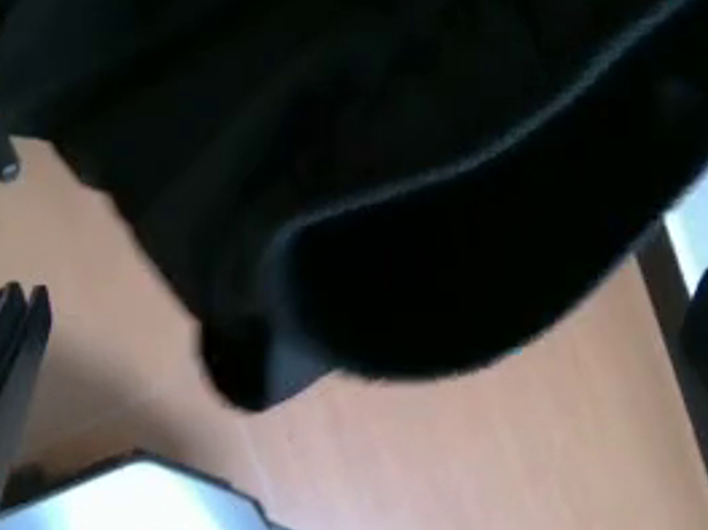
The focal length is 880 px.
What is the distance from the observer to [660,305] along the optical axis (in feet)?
5.522

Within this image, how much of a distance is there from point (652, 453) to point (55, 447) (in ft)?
3.536

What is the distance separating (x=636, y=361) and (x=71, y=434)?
3.376ft

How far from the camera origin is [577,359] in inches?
62.92

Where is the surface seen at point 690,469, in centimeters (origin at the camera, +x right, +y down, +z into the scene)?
(63.1, 38.8, 168.6)

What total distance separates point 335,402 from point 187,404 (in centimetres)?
23.8

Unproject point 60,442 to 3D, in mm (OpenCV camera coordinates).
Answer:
(-405, 242, 1172)

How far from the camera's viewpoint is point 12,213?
1185 millimetres

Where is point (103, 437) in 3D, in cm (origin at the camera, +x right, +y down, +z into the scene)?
(-35.2, 23.9, 119.9)

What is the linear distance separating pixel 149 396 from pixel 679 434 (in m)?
1.018

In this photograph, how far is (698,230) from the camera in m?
1.593

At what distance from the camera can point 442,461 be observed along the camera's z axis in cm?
144.4

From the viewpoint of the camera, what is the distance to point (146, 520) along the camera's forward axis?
964mm

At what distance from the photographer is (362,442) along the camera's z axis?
54.36 inches

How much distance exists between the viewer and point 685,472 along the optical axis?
5.506 feet

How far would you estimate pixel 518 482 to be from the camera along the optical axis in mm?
1506
